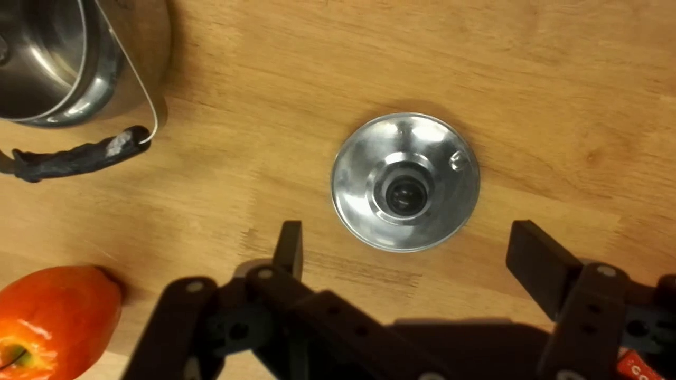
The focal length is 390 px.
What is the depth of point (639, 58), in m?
0.220
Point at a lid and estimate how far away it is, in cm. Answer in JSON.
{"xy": [404, 181], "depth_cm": 24.6}
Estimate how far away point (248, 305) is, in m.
0.109
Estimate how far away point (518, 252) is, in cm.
15.4
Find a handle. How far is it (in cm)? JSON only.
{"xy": [80, 158], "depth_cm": 21.1}
